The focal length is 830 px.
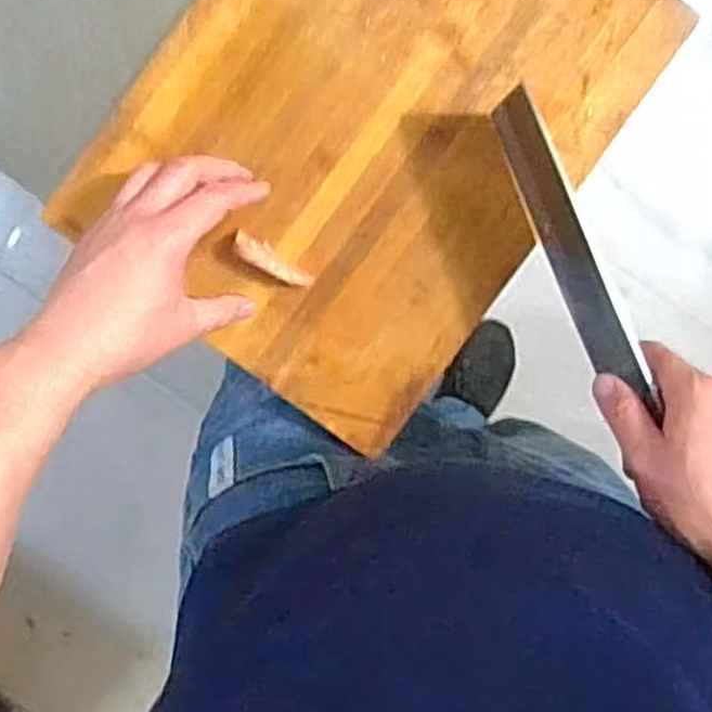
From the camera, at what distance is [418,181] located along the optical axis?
0.587 meters

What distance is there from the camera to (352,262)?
23.71 inches

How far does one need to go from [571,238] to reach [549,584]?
199mm

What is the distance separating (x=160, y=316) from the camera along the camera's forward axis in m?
0.502

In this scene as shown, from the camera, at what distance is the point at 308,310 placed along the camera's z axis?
610mm

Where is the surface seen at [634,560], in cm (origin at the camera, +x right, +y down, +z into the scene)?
(14.3, 10.2, 44.3)

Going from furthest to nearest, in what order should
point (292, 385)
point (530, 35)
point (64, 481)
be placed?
1. point (64, 481)
2. point (292, 385)
3. point (530, 35)

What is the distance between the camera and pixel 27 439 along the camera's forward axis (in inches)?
17.88

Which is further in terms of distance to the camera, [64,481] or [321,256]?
[64,481]

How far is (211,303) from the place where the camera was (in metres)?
0.540

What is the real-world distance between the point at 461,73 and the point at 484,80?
0.018 m

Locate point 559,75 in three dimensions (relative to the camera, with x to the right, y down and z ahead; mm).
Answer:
(145, -199, 565)

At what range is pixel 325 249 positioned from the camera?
60.1 centimetres

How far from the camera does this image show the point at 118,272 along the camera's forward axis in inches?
19.07

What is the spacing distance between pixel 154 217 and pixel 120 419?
43.90 inches

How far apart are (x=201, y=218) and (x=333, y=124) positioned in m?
0.140

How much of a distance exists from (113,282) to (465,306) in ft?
0.819

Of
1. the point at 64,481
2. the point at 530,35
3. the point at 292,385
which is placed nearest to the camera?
the point at 530,35

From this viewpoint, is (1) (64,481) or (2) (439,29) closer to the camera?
(2) (439,29)

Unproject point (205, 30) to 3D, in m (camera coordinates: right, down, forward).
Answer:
(-0.109, -0.233, 0.575)

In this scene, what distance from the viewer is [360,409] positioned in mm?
619

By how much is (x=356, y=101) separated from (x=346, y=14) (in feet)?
0.202

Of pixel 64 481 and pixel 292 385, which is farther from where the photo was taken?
pixel 64 481
